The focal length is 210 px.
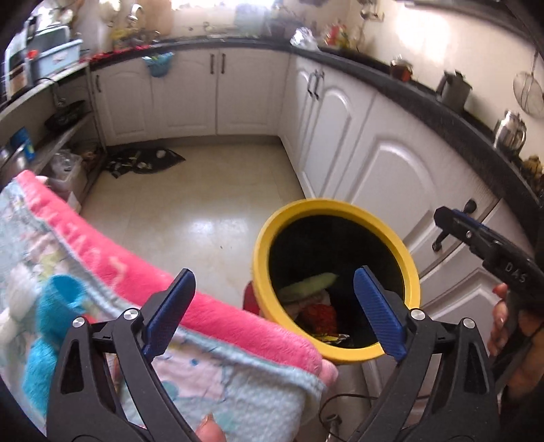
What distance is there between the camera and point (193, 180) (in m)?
1.122

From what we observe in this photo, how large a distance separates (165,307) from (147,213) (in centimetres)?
102.8

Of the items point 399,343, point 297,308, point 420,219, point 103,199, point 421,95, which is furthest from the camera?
point 103,199

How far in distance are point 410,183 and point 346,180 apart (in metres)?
0.266

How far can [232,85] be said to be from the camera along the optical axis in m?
1.055

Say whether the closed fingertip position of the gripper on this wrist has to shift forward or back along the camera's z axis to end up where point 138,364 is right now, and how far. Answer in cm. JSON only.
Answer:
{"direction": "back", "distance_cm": 8.9}

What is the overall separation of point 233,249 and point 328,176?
48.5 centimetres

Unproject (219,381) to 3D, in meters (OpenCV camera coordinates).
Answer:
(-0.044, 0.137, 0.131)

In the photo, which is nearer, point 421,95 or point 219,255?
point 421,95

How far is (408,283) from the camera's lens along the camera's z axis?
277mm

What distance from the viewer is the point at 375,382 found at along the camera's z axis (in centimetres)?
41.3

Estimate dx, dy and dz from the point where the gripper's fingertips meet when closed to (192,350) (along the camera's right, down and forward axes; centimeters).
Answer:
(-6.8, 8.0, 1.3)

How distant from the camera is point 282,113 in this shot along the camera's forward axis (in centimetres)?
123.7

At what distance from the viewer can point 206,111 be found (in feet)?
3.783

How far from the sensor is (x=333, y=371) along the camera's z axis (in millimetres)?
167

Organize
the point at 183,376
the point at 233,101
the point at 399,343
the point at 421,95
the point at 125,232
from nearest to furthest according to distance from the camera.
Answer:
the point at 399,343 → the point at 183,376 → the point at 421,95 → the point at 125,232 → the point at 233,101

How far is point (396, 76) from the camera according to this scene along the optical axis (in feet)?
1.622

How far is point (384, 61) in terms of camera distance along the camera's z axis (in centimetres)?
91.5

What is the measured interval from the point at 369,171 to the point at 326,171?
26.0 cm

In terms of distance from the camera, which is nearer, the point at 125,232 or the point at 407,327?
the point at 407,327

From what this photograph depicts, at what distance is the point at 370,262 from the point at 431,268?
13.4cm

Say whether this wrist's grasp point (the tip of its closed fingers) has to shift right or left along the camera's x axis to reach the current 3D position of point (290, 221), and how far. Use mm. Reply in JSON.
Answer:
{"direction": "right", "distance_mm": 31}

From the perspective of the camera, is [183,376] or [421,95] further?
[421,95]

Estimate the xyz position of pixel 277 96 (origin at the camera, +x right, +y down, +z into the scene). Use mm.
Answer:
(35, -752, 1157)

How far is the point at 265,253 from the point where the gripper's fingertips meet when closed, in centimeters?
14.1

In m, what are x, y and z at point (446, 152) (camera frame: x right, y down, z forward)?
(0.310, -0.114, 0.262)

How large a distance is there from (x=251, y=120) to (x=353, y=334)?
51.01 inches
